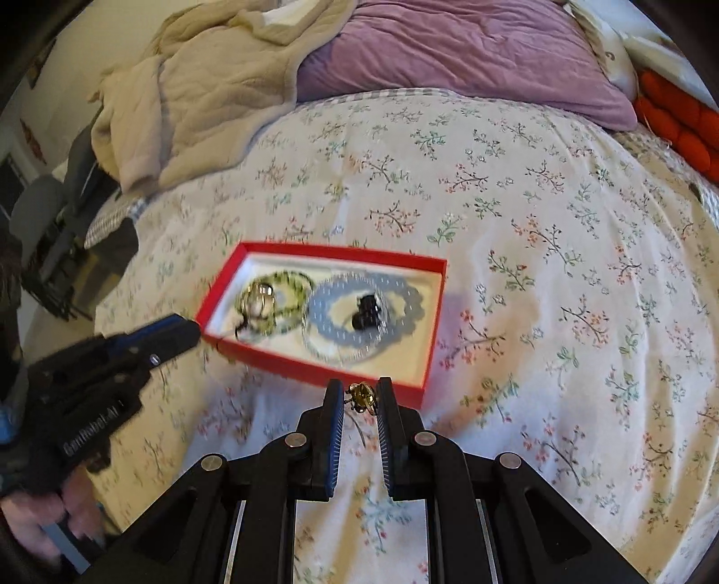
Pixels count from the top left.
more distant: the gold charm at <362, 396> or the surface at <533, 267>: surface at <533, 267>
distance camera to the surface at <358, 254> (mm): 201
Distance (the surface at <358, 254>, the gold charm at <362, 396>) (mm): 114
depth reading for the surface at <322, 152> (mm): 332
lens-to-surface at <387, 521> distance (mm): 151
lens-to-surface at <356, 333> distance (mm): 183
